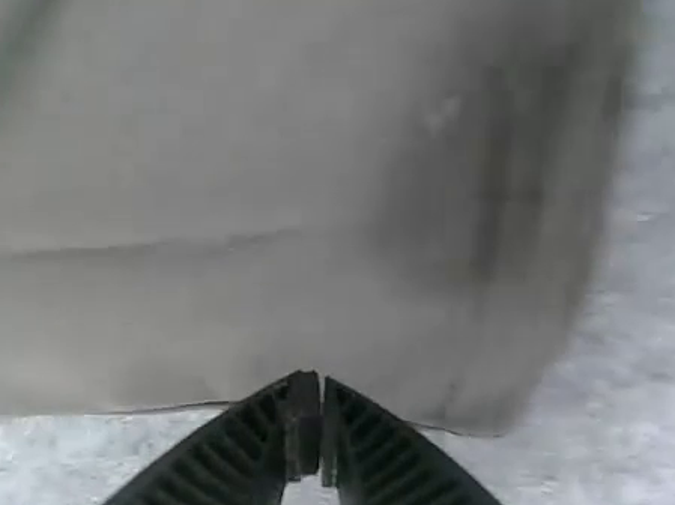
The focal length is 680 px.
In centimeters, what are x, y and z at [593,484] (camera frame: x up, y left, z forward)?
(-7.2, -7.9, 20.4)

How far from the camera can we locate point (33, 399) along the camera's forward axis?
199 millimetres

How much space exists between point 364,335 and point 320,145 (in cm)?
5.2

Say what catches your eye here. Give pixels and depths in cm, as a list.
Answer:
- shirt [245,148]: 16.1 cm

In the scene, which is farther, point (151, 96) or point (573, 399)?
point (573, 399)

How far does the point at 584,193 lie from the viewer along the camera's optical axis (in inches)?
6.48

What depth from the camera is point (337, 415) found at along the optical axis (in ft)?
0.39

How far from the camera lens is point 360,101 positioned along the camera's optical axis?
0.16 metres

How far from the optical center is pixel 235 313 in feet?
0.58

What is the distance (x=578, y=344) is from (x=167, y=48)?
0.13 metres

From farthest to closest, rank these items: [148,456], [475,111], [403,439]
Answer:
1. [148,456]
2. [475,111]
3. [403,439]

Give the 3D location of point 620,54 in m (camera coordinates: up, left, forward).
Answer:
(0.044, -0.063, 0.151)

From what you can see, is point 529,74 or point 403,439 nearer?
point 403,439

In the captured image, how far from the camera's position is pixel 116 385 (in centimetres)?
19.2

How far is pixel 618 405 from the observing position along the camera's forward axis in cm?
19.0

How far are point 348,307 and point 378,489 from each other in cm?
7.8

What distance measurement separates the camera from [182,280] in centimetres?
17.6

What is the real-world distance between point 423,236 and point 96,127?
81 millimetres
